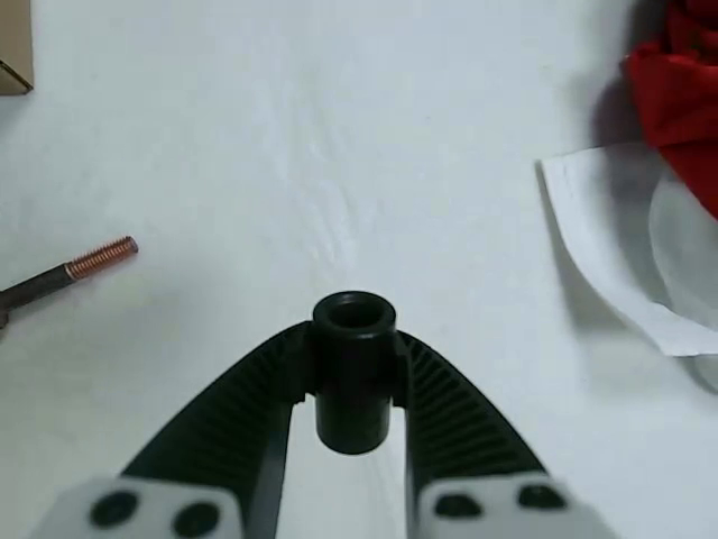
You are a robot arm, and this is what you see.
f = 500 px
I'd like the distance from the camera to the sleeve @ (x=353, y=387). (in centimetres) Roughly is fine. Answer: About 13 centimetres.
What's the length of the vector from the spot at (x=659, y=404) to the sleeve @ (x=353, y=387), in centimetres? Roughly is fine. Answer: Close to 19 centimetres.
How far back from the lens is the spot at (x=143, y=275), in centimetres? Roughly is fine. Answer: The spot at (x=143, y=275) sits about 23 centimetres away.
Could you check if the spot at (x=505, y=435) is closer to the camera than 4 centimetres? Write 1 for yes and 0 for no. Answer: 0
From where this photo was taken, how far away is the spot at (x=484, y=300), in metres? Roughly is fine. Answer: The spot at (x=484, y=300) sits about 0.24 metres away.
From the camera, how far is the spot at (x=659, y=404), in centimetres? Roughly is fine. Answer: Roughly 24 centimetres.
